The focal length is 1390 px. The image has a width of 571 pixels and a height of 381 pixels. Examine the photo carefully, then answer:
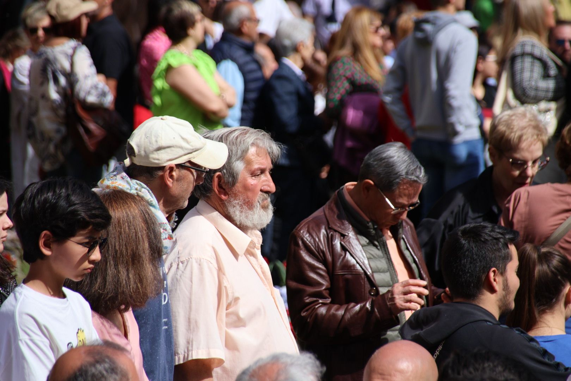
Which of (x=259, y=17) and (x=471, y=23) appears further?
(x=259, y=17)

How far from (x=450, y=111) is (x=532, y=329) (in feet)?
16.1

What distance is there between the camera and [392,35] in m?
19.5

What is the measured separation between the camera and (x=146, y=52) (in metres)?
12.2

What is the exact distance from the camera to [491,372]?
3.90 meters

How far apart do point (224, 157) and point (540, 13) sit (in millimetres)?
5978

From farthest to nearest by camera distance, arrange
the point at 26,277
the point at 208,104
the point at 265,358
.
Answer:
the point at 208,104
the point at 26,277
the point at 265,358

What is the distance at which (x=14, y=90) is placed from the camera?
1275cm

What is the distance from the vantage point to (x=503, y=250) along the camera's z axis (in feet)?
20.5

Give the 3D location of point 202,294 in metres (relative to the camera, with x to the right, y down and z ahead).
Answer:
(-0.35, 0.44, 5.89)

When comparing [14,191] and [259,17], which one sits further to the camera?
[259,17]

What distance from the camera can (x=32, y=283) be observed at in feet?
16.3

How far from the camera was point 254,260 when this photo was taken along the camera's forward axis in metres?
6.70

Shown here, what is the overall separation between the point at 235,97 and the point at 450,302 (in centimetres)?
562

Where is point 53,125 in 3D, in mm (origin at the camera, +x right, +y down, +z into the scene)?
(-1918, -537, 11469)

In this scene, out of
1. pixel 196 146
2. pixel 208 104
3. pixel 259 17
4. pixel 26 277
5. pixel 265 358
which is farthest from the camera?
pixel 259 17

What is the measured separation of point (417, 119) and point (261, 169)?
515 centimetres

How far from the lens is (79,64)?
10.8 meters

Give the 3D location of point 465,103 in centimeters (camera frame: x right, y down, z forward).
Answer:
(148, -71, 1140)

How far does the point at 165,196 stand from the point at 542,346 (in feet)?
6.11

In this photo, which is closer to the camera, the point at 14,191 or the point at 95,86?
the point at 14,191

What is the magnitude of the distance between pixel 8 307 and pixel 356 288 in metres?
2.92

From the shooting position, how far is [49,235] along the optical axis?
16.4ft
